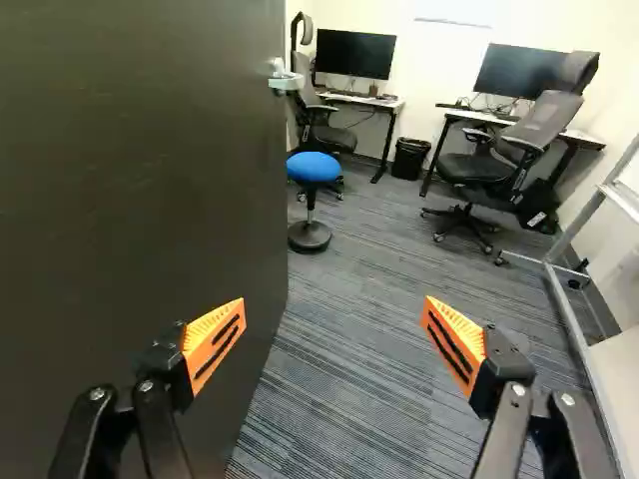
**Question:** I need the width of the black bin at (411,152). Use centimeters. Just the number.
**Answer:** 31.3

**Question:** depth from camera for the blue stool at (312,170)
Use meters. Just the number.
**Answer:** 1.235

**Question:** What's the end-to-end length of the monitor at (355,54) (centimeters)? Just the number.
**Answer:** 78.0

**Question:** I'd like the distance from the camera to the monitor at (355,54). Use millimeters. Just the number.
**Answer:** 2327

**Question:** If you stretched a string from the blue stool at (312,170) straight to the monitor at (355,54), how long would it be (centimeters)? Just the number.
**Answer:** 190.5

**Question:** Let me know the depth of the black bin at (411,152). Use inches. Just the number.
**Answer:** 102.8

